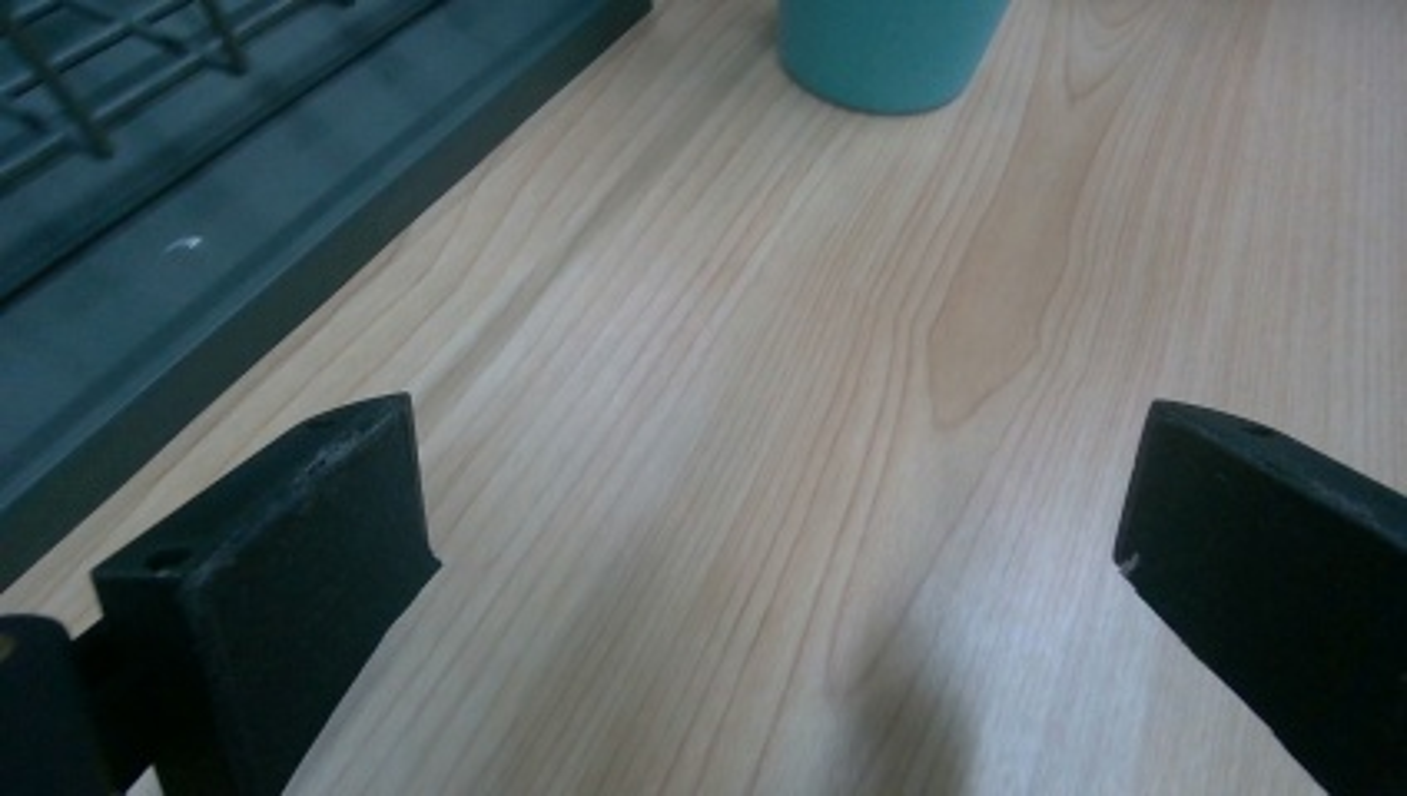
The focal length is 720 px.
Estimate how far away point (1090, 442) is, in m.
0.148
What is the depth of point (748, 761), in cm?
11.3
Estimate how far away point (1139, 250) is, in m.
0.179
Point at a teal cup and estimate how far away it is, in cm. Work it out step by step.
Pixel: (881, 58)
Opposite edges: (781, 56), (980, 56)
Span in pixels = 980 - 781 = 199 px
True span ≈ 5.4 cm
Distance = focal length × true span / span in pixels = 720 × 5.4 / 199 = 19.5 cm
